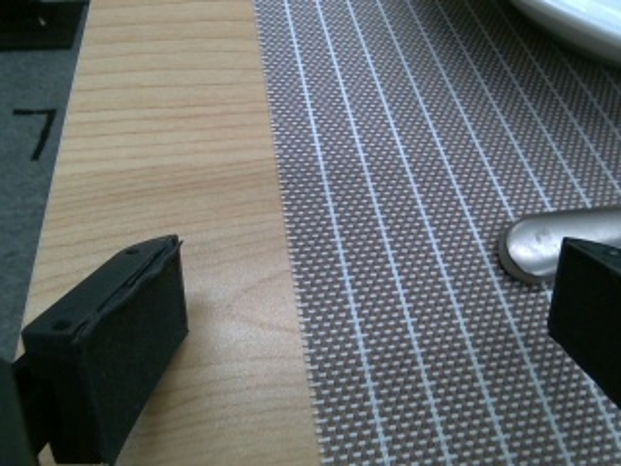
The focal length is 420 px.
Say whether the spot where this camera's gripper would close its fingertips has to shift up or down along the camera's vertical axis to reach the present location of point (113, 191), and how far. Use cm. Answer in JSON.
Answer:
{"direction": "up", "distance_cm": 2.0}

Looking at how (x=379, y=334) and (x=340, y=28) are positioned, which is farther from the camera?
(x=340, y=28)

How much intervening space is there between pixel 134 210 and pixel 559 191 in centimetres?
13.4

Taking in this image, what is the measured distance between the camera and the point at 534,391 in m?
0.10

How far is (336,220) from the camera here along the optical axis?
0.13 metres

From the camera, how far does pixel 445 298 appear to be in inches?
4.56

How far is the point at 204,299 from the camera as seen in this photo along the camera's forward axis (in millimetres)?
112

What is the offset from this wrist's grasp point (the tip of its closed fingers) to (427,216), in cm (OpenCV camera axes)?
(2.2, -1.3, 1.7)

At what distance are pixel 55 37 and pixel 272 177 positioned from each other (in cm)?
153.2

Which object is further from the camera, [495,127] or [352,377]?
[495,127]

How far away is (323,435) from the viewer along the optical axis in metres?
0.10

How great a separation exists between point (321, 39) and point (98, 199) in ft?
0.34

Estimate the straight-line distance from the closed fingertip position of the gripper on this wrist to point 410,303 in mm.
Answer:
17

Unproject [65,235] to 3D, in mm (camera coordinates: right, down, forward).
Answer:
(-67, 1, 118)

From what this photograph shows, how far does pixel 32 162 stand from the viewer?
1105mm

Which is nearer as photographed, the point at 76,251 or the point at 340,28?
the point at 76,251

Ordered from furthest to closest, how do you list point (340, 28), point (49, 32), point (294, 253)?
point (49, 32), point (340, 28), point (294, 253)

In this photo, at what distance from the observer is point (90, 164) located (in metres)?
0.13

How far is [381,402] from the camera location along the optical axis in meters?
0.10

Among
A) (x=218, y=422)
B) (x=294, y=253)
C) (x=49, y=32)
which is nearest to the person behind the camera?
(x=218, y=422)

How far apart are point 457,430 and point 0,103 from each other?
148.0 cm

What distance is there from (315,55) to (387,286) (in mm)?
97

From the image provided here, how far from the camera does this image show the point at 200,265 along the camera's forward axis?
0.385ft

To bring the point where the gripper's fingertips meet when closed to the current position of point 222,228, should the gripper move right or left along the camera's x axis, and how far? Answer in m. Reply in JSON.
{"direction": "left", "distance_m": 0.040}

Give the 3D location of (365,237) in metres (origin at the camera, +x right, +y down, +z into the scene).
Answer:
(0.017, 0.001, 0.125)

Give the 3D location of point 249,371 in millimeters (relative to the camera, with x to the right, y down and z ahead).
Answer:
(-15, 34, 103)

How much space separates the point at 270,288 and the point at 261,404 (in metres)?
0.03
